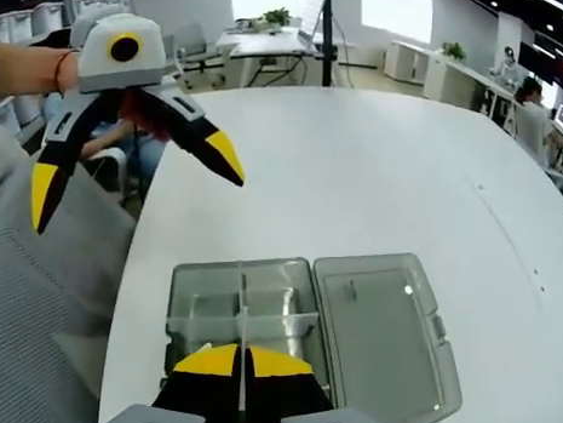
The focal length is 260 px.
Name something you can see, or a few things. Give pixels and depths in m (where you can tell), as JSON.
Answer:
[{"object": "grey mesh chair", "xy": [13, 360]}, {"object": "box", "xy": [207, 301], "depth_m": 0.227}]

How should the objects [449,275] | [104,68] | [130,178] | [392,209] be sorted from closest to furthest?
[104,68], [449,275], [392,209], [130,178]

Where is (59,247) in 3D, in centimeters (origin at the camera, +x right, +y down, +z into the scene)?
(-22.8, 3.3, 19.0)

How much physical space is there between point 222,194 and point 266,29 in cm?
296.2

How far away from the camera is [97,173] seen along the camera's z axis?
89.9cm

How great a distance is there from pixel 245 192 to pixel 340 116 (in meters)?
0.333

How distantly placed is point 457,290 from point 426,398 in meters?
0.143

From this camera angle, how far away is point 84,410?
128 millimetres

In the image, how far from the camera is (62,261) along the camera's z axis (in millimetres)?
189

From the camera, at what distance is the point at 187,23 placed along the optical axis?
9.017 feet

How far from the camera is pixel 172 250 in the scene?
0.271 m

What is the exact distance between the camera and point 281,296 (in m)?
0.233

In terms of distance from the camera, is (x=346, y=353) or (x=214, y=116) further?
(x=214, y=116)

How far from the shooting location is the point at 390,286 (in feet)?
0.720

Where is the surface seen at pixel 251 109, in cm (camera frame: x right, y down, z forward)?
(-6.4, -23.9, 56.5)

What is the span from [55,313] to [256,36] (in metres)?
2.622

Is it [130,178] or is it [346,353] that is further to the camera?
[130,178]

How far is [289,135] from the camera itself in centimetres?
46.9
